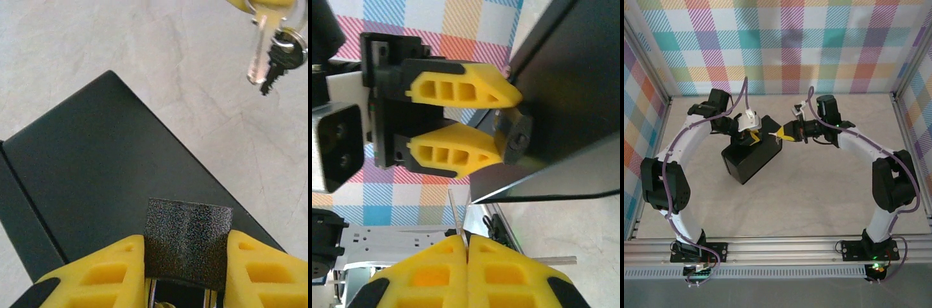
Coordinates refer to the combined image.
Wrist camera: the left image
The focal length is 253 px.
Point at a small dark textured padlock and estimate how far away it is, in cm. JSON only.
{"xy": [187, 240], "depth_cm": 8.6}
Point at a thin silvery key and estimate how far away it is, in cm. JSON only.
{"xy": [261, 51], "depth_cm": 6.9}
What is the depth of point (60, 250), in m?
0.106
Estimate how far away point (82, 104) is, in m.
0.131
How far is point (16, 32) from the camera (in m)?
0.405
